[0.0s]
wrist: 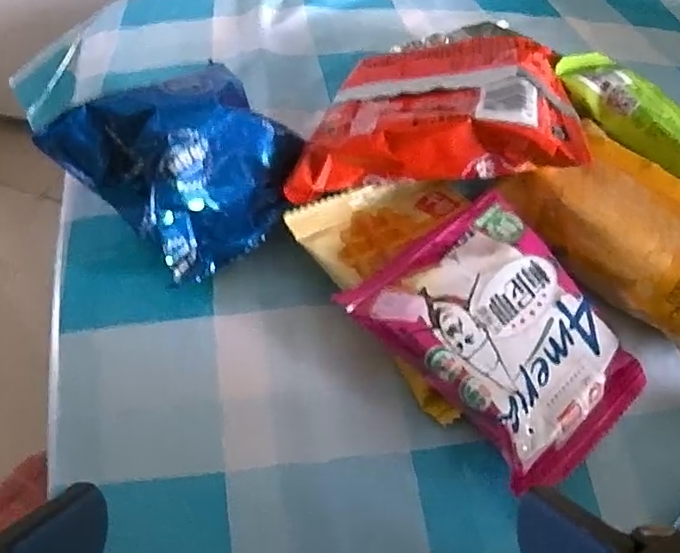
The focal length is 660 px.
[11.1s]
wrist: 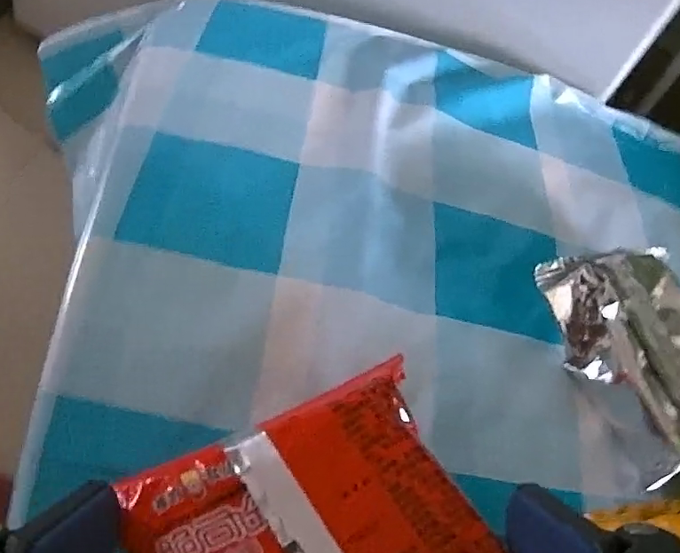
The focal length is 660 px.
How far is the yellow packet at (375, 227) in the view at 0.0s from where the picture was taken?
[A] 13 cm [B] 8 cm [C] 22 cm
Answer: C
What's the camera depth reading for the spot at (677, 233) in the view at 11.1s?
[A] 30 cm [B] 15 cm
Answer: A
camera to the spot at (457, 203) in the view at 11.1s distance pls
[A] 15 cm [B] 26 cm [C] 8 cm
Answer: B
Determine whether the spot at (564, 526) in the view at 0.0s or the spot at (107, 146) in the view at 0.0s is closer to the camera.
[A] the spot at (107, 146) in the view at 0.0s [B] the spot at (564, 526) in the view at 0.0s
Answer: B
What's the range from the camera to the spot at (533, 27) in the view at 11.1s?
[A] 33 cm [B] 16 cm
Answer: A
